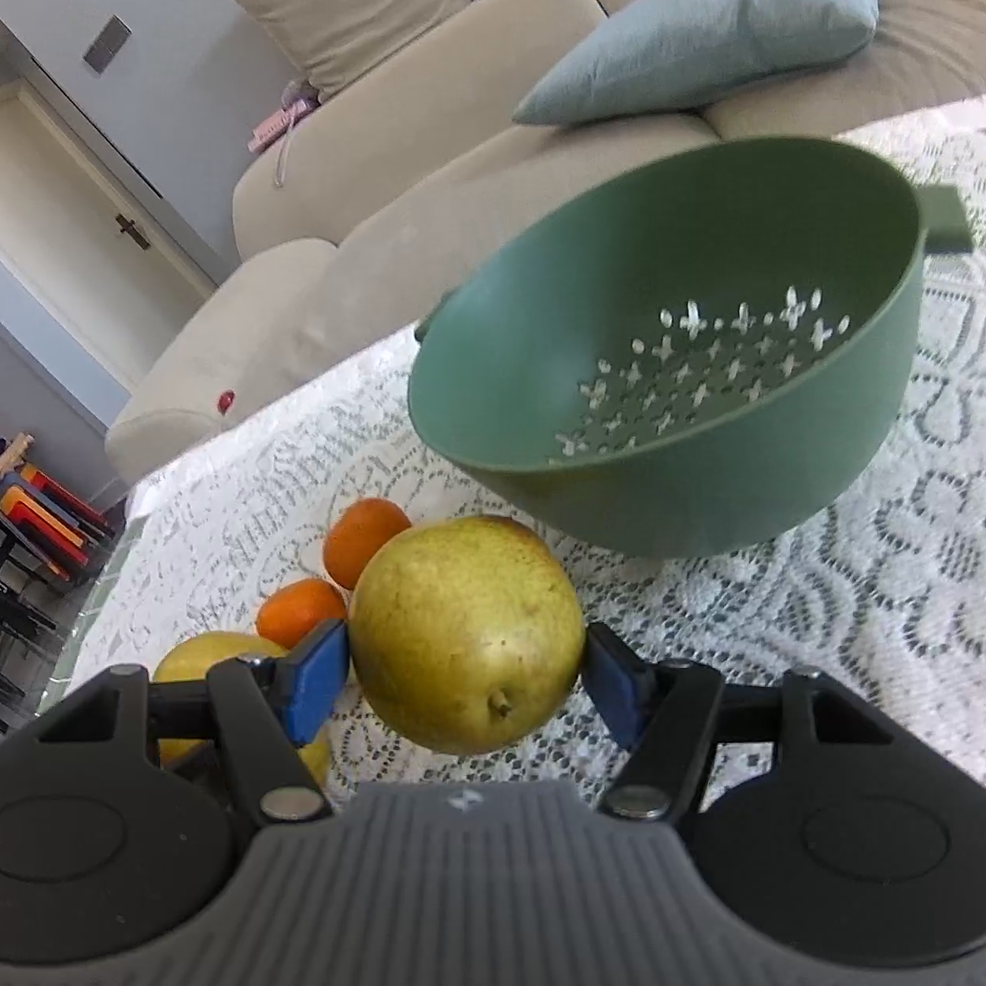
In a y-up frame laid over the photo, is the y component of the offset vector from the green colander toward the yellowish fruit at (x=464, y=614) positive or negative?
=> Negative.
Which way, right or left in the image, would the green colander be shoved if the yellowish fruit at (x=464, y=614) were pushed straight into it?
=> Right.
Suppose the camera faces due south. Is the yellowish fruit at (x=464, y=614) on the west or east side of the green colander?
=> East.
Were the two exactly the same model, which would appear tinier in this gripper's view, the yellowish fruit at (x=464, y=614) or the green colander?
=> The green colander.
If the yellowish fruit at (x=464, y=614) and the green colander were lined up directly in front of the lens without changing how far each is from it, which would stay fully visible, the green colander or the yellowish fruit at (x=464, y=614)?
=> The yellowish fruit.
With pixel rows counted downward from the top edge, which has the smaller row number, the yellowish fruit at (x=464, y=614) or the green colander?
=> The green colander.
